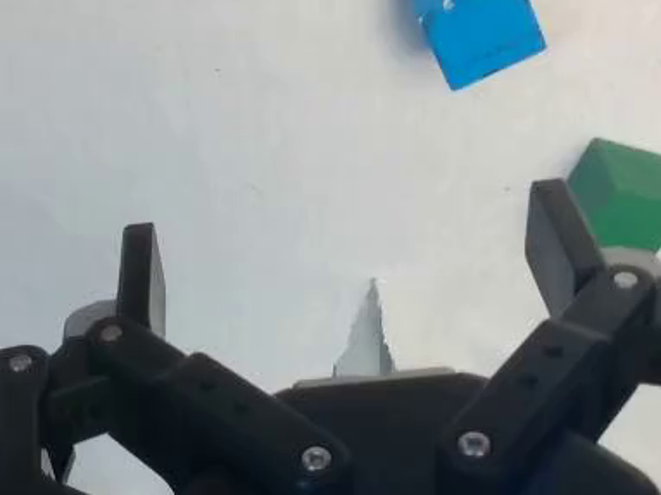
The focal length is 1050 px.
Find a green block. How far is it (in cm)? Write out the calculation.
Pixel: (629, 190)
Opposite edges: (603, 141), (657, 249)
Apparent span = √((657 - 603)² + (249 - 141)²) = 121 px
Physical span ≈ 6.9 cm
Distance = focal length · physical span / apparent span = 1050 · 6.9 / 121 = 59.9 cm
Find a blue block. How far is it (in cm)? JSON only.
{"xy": [472, 0], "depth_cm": 50.0}
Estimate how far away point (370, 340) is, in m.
0.723
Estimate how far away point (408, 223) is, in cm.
65.8
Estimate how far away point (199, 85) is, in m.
0.592
